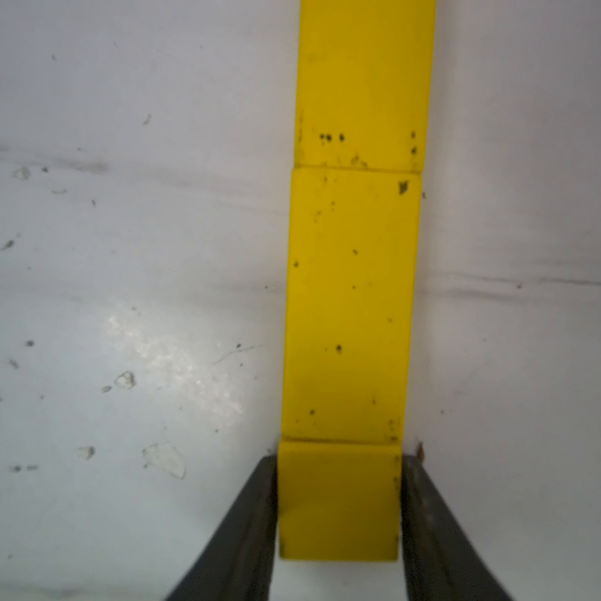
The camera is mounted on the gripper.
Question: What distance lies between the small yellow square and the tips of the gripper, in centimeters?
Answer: approx 1.3 centimetres

